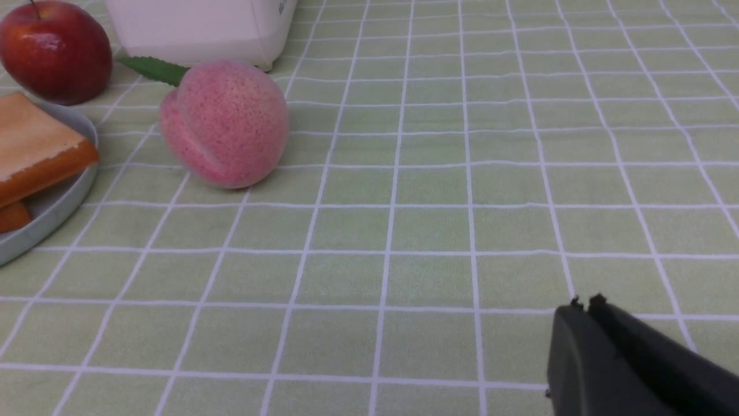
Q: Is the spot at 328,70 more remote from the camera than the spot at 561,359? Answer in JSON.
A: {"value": true}
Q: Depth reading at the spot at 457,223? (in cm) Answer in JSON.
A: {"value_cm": 30.4}
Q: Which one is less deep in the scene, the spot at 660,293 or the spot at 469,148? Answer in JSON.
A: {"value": "spot at 660,293"}
